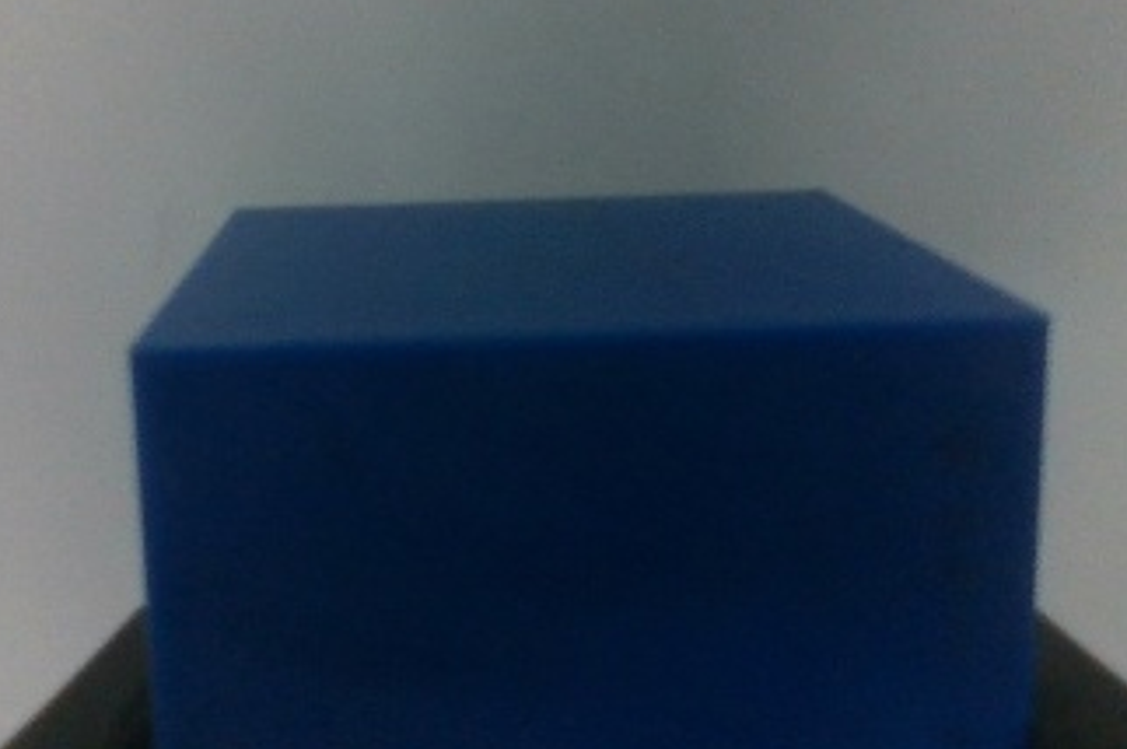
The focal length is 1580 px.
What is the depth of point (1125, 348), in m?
0.189
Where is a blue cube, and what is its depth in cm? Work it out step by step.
Position in the image: (593, 449)
Edges: (148, 565), (1034, 565)
Apparent size = 1034 - 148 = 886 px
Actual size ≈ 5.6 cm
Depth = focal length · actual size / apparent size = 1580 · 5.6 / 886 = 10.0 cm
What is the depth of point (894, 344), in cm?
9.8
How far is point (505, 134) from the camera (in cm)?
18.1
